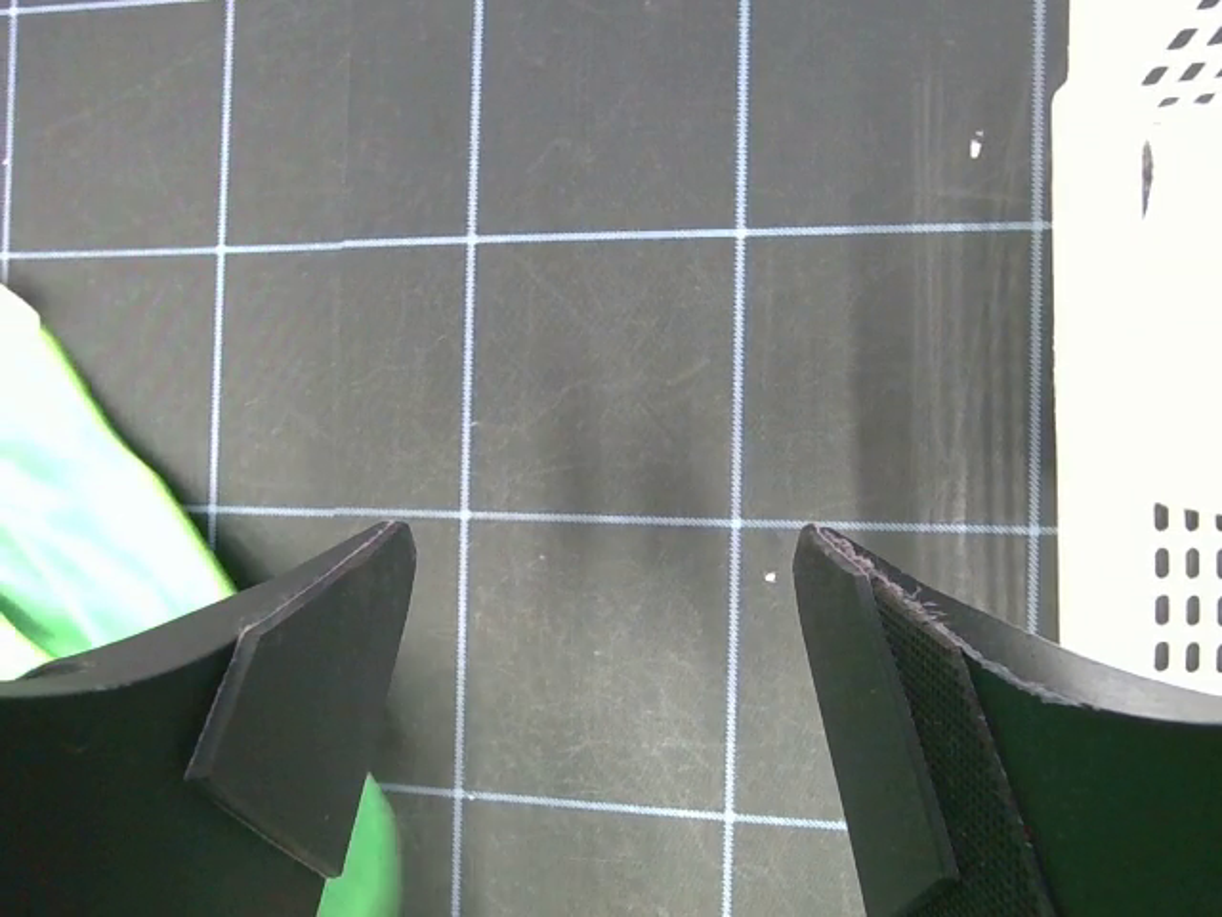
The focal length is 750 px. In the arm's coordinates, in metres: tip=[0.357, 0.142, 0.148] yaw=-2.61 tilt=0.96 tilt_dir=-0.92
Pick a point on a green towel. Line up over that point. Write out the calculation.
Green towel: pixel (104, 558)
Going straight down, the gripper lands at: (664, 531)
Gap right in the image ≈ -0.233 m
Gap up in the image ≈ -0.012 m
Image right, in the arm's axes = (cos(yaw), sin(yaw)) = (cos(-2.61), sin(-2.61)) = (-0.862, -0.507)
Image up, in the arm's axes = (-sin(yaw), cos(yaw)) = (0.507, -0.862)
Move = gap right × image right + gap up × image up = -0.233 × (-0.862, -0.507) + (-0.012) × (0.507, -0.862) = (0.195, 0.128) m
Target = tip + move = (0.357, 0.142) + (0.195, 0.128) = (0.552, 0.270) m
Length of the move = √(0.195² + 0.128²) = 0.233 m
Lined up to begin with (within 0.02 m)? 0.233 ≥ 0.02, so no
